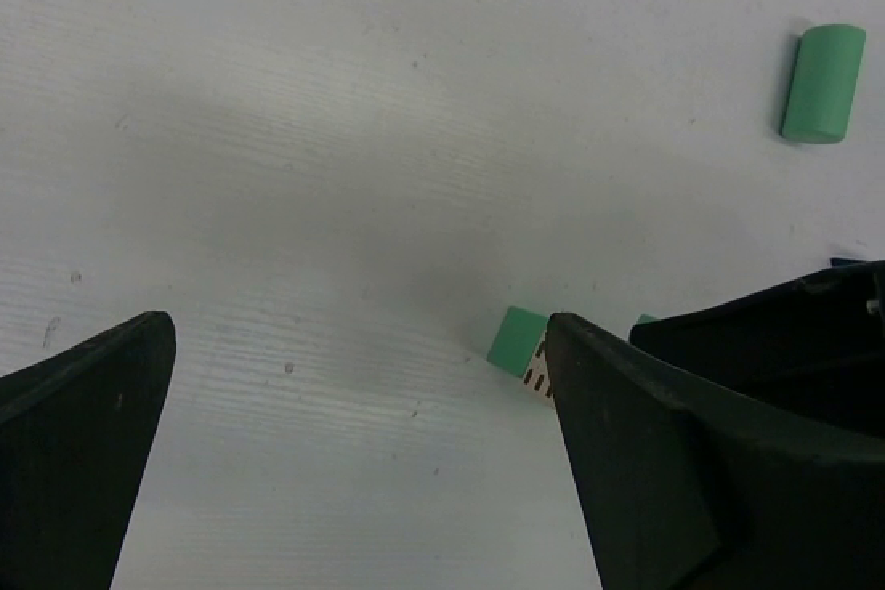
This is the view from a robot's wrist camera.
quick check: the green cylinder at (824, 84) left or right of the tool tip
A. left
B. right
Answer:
B.
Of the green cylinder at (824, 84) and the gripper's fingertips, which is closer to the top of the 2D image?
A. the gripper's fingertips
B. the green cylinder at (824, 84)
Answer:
B.
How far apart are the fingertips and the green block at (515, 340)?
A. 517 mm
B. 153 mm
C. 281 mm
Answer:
B.
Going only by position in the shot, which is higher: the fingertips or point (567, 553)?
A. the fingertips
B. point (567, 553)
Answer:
A.
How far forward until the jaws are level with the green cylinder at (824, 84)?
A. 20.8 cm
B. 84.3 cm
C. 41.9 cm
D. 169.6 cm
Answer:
A.
